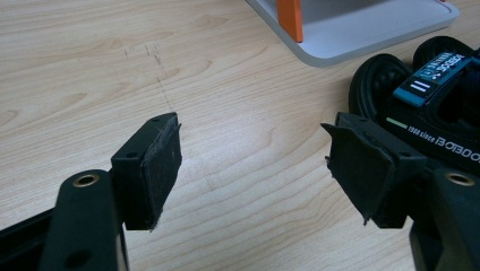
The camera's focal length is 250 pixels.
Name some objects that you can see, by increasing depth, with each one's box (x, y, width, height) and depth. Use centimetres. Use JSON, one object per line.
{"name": "black sandal", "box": [349, 37, 131, 138], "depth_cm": 16.3}
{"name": "gray plastic tray", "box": [246, 0, 214, 67], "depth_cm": 27.6}

